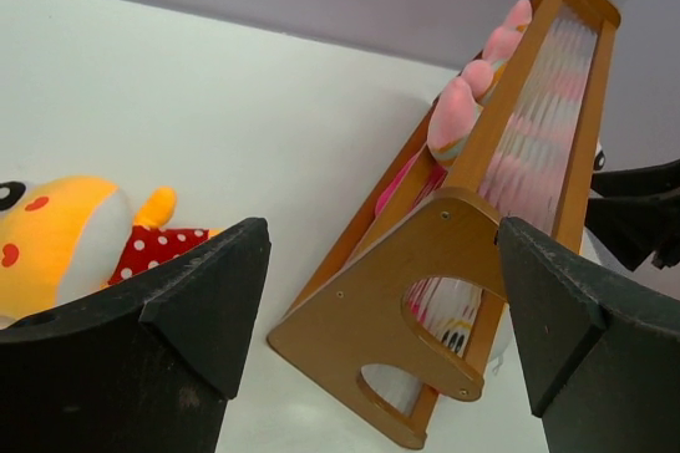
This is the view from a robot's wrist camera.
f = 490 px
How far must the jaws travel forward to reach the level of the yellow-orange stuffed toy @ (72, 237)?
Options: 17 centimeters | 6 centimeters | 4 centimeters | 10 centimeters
10 centimeters
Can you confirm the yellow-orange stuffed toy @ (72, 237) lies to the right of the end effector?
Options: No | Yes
No
